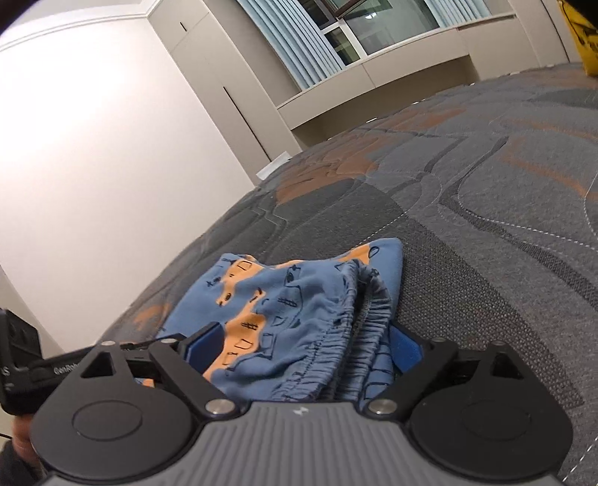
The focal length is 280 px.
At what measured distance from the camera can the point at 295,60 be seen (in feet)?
6.012

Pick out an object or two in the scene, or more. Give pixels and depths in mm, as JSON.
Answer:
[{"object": "pants", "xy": [299, 299], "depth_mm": 161}, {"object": "mattress", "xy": [486, 224], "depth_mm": 183}]

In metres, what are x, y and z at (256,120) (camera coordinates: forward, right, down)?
(1.846, -0.338, -1.014)

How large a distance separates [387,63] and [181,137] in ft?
4.813

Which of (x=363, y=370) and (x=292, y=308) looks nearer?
(x=363, y=370)

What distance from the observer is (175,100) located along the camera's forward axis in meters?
1.690

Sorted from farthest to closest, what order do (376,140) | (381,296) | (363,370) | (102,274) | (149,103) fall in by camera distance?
(149,103)
(102,274)
(376,140)
(381,296)
(363,370)

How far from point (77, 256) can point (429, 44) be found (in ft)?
7.535

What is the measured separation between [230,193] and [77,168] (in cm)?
114.5

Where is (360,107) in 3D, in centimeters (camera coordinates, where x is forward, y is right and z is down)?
(183.4, 43.7, -113.7)

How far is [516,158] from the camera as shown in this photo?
23.6 centimetres

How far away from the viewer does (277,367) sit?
12.7cm

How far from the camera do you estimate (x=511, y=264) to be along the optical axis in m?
0.136

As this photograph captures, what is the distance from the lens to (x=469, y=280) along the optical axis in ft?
0.484

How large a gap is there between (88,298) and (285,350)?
4.990 feet

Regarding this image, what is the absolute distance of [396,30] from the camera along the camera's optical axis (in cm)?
162.3

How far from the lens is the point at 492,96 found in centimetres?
53.4

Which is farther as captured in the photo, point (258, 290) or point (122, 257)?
point (122, 257)
